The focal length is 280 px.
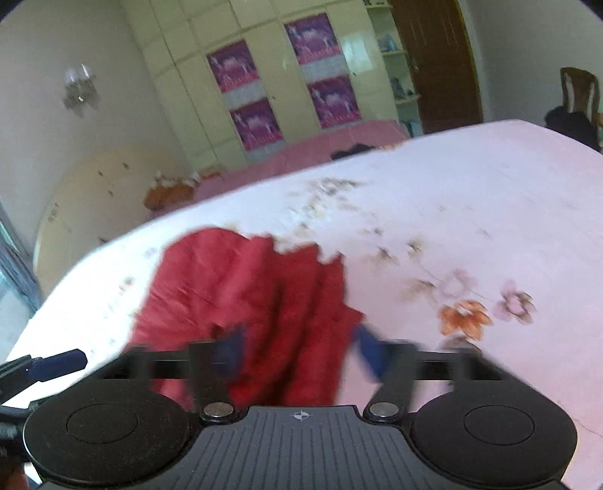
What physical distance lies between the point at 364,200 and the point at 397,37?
2773 mm

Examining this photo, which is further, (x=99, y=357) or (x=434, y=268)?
(x=99, y=357)

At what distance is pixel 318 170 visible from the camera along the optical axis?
741 mm

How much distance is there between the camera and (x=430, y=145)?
65.4 centimetres

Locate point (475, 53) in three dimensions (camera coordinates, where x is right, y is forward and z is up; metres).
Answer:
(1.927, 2.058, 2.340)

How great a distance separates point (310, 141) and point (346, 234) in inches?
69.55

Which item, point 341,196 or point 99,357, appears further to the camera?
point 341,196

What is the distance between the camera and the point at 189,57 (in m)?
1.913

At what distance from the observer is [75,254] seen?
116.6cm

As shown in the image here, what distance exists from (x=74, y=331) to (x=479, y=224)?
87.1 cm

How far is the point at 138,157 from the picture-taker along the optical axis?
5.867 feet

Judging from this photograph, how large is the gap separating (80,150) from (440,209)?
6.385 feet

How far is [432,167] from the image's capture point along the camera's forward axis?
549 mm

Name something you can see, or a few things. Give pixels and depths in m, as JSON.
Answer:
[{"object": "pink cover", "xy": [301, 155], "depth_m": 1.779}, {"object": "jacket", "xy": [241, 297], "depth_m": 0.270}]

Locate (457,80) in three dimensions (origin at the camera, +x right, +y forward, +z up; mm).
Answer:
(1704, 2304, 2011)

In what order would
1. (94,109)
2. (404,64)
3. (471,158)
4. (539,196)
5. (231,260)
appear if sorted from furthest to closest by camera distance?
1. (404,64)
2. (94,109)
3. (471,158)
4. (539,196)
5. (231,260)

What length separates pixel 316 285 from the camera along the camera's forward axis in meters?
0.326

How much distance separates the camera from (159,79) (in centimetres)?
200.8
